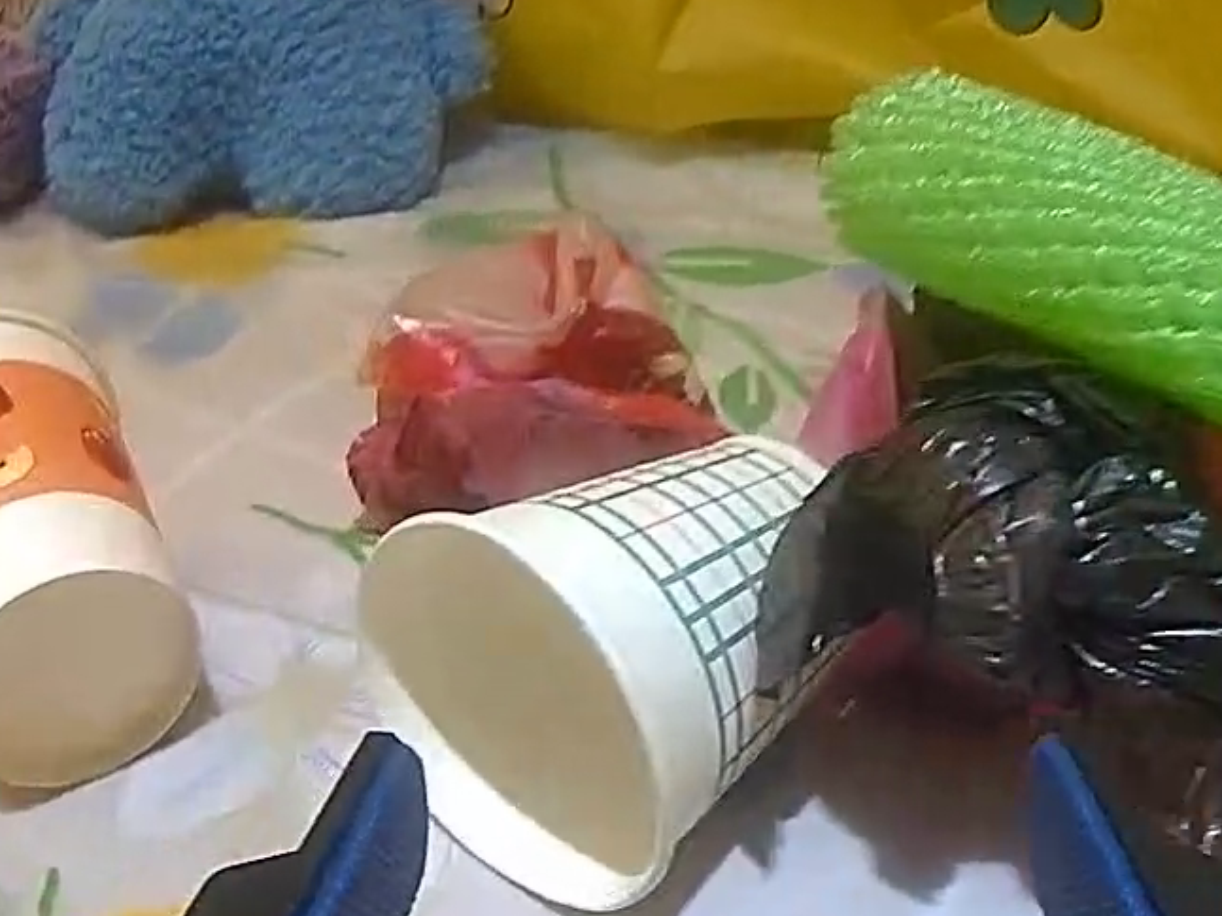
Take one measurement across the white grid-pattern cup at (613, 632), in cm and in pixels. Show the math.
Physical size ≈ 6.0 cm
Edges: (576, 485), (672, 862)
Size in pixels = √((672 - 576)² + (862 - 485)²) = 389 px
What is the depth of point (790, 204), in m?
0.45
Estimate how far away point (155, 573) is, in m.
0.19
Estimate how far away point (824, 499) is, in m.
0.17
